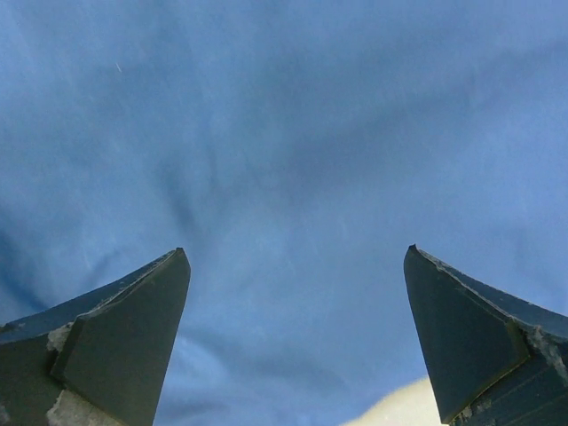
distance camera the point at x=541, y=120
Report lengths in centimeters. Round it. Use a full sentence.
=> The point at x=541, y=120 sits 21 centimeters from the camera.
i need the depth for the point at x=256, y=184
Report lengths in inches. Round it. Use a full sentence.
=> Looking through the camera, the point at x=256, y=184 is about 8 inches away.
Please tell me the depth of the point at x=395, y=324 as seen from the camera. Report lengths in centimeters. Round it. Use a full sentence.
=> From the lens, the point at x=395, y=324 is about 29 centimeters away.
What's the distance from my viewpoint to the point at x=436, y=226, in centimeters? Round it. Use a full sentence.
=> The depth of the point at x=436, y=226 is 24 centimeters.
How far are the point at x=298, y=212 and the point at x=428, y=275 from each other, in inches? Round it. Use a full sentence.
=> Between the point at x=298, y=212 and the point at x=428, y=275, the distance is 4 inches.
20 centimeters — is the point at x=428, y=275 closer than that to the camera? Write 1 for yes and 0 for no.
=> 1
